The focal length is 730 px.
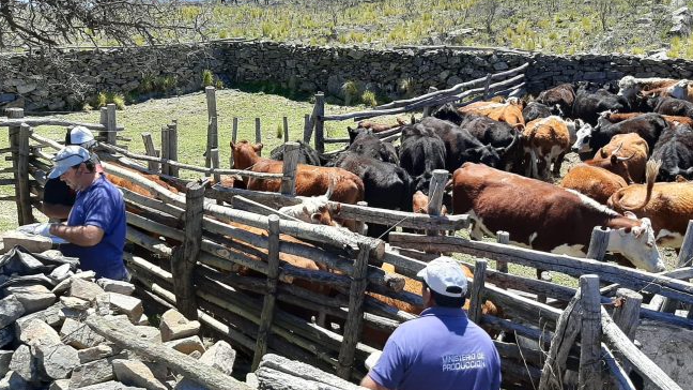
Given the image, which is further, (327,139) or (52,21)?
(327,139)

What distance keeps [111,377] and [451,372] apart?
2105mm

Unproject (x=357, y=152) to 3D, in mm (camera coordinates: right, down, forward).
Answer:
(200, -749, 12943)

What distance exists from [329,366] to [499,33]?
2887cm

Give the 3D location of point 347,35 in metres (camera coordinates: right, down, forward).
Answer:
(0.03, -7.37, 33.90)

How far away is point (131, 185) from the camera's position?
29.9ft

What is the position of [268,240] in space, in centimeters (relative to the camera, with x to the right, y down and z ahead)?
(-71, 41, 668)

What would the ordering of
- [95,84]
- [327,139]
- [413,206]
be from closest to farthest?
[413,206], [327,139], [95,84]

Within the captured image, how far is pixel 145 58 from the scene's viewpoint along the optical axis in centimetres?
2383

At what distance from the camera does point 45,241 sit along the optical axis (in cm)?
571

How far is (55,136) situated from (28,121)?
979 cm

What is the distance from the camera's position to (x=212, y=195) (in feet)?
30.6

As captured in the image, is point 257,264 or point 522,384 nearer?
point 522,384

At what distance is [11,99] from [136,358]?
20287 mm

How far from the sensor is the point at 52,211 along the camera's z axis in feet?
21.5

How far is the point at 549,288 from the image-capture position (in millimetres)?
5935

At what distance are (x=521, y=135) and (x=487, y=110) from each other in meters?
2.80

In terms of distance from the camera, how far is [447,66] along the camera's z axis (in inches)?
1012

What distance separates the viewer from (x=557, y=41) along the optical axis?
100 ft

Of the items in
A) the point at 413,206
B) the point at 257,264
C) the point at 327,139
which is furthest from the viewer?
the point at 327,139

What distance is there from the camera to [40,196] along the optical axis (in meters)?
9.88

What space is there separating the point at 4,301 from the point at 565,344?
12.6 ft

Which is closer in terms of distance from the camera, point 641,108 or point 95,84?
point 641,108
